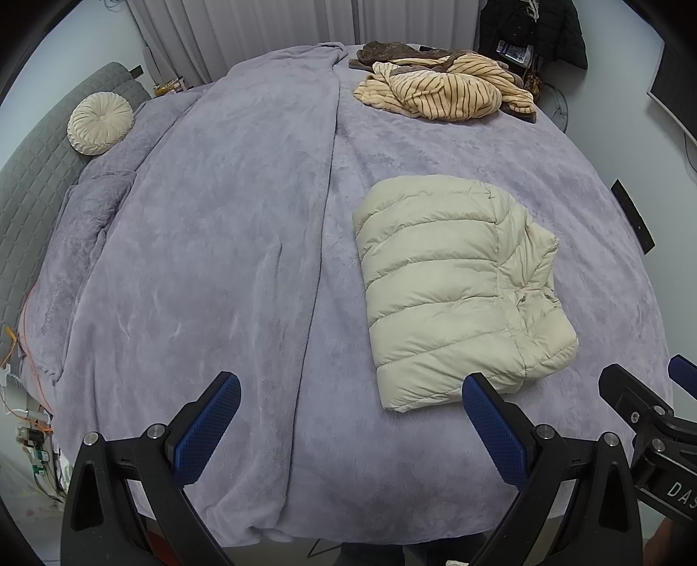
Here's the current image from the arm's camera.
Where along the depth axis is the cream quilted puffer jacket at pixel column 458, row 289, counting from the camera?
(1) 7.0 cm
(2) 10.6 cm
(3) 16.2 cm
(4) 24.7 cm
4
Of the plush lavender blanket at pixel column 227, row 243 and the surface at column 208, row 441, which one is farther from the camera?
(1) the surface at column 208, row 441
(2) the plush lavender blanket at pixel column 227, row 243
2
Guess how far the surface at column 539, row 319 is from the lens.
(1) 74.3 cm
(2) 33.3 cm
(3) 49.7 cm
(4) 22.3 cm
4
Of the surface at column 330, row 134 and the surface at column 475, row 184, which has the smaller depth?
(1) the surface at column 330, row 134
(2) the surface at column 475, row 184
2
Compute the depth of the striped fleece garment at pixel column 448, row 91 in camera coordinates.
(1) 49.5 cm
(2) 208.9 cm
(3) 129.2 cm
(4) 79.9 cm
1
Pick the nearer of the surface at column 266, row 128 and the surface at column 335, row 391.
(1) the surface at column 335, row 391
(2) the surface at column 266, row 128
1
How much distance lies between the cream quilted puffer jacket at pixel column 458, row 289 and the striped fleece garment at pixel column 448, row 91, point to point?
(1) 58.6 cm
(2) 33.9 cm
1
How far into the scene is the surface at column 447, row 275, counting from the camera?
(1) 40.3 cm
(2) 24.9 cm
(3) 15.4 cm
2
